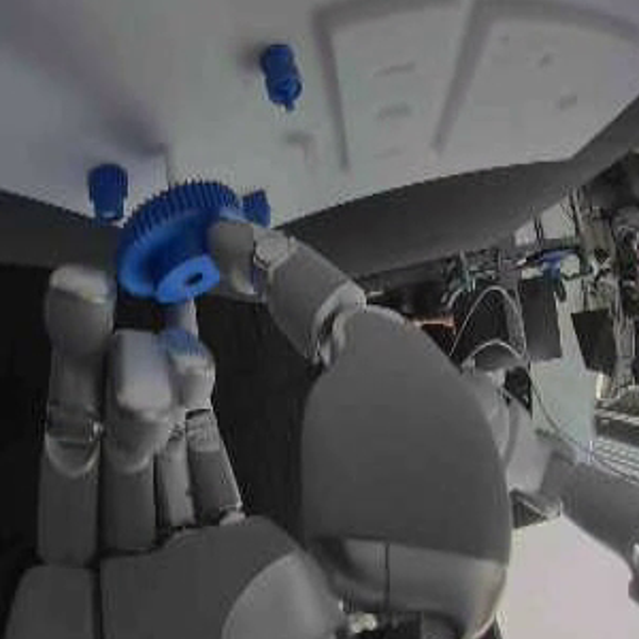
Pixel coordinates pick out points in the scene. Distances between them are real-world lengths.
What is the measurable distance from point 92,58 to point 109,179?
2.38 inches

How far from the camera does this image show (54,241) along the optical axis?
161 mm

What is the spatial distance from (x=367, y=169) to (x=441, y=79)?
86 mm

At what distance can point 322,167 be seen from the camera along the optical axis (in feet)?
0.633

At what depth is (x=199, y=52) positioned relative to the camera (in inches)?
3.35

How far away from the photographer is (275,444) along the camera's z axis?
1.535 meters

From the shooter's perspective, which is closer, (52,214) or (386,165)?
(52,214)

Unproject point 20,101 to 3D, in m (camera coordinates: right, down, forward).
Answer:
(-0.105, -0.073, 0.057)

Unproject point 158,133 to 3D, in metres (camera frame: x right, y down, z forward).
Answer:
(-0.072, -0.075, 0.114)

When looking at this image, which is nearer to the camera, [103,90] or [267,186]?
[103,90]

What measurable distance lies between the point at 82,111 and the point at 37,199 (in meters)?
0.067

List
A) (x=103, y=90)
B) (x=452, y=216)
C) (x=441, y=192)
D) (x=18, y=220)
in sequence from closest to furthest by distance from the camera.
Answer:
1. (x=103, y=90)
2. (x=18, y=220)
3. (x=441, y=192)
4. (x=452, y=216)

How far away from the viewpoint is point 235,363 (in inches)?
48.57

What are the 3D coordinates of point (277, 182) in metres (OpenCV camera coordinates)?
(-0.027, -0.079, 0.197)

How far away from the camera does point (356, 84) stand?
0.383 feet

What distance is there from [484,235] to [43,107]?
0.588 metres

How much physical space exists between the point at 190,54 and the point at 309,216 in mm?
205

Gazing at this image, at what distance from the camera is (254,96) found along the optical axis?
11.7cm

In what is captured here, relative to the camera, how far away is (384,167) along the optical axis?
0.205 meters

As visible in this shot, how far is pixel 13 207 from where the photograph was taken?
0.105 m

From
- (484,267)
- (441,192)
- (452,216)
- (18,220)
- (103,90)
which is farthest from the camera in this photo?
(484,267)

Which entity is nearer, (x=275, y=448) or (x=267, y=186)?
(x=267, y=186)

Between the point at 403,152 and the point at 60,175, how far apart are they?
8.23 inches
